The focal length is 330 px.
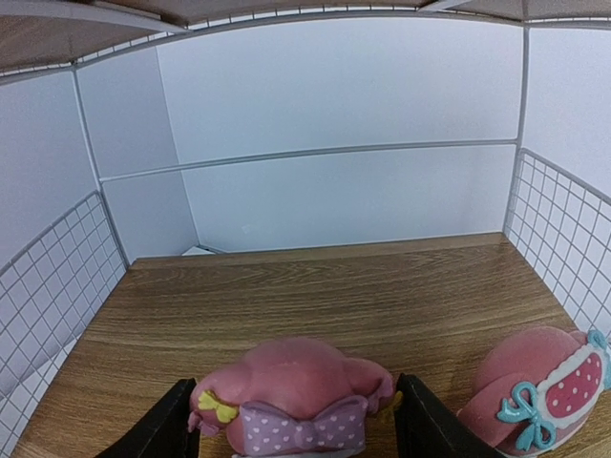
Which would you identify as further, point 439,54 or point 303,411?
point 439,54

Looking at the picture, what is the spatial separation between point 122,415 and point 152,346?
0.04 metres

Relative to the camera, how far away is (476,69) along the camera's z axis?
346mm

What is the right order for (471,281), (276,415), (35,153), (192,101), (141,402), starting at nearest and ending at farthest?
(276,415) < (141,402) < (471,281) < (35,153) < (192,101)

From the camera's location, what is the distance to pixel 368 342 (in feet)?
0.49

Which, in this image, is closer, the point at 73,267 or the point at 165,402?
the point at 165,402

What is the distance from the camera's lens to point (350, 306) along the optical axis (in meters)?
0.17

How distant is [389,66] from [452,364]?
396 millimetres

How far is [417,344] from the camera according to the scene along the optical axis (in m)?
0.14

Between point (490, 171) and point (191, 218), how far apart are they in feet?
2.11

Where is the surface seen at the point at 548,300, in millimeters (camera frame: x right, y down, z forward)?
(145, 41, 149)

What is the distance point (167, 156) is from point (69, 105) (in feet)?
0.84

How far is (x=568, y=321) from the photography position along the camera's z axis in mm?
132

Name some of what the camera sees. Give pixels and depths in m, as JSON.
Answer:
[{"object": "teal bow", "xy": [521, 411], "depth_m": 0.058}, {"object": "pink bow figurine", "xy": [297, 386], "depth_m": 0.071}]

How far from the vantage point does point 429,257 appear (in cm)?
20.4

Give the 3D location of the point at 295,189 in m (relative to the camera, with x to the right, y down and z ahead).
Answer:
(-0.006, -0.073, 0.592)

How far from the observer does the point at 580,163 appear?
310 mm

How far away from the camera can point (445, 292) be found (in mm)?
173
